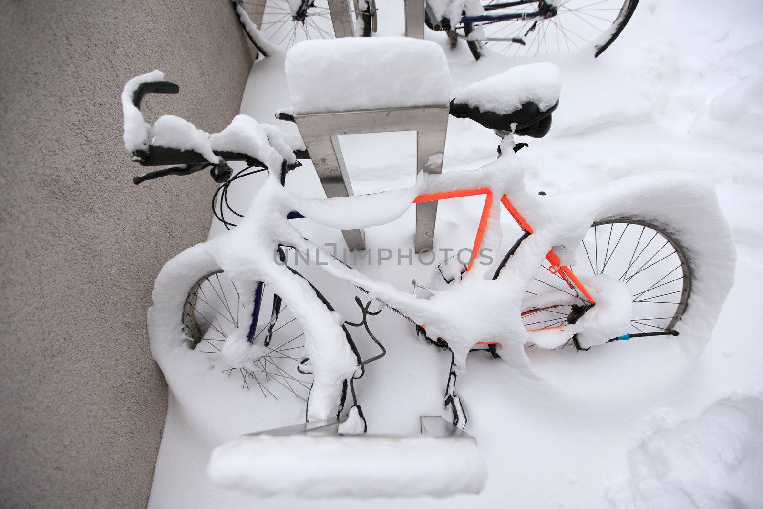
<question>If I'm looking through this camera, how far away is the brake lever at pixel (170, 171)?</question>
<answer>0.913 metres.</answer>
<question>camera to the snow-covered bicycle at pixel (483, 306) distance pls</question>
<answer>1.085 metres.</answer>
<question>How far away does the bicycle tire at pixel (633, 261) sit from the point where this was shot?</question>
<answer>1.496 metres.</answer>
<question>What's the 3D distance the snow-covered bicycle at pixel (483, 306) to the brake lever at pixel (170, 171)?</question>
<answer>0.790 metres.</answer>
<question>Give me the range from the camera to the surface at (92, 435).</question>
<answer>1.114 metres.</answer>
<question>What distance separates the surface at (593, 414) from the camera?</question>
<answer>1.274 metres.</answer>
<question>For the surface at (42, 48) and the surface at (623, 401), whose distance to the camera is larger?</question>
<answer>The surface at (623, 401).</answer>
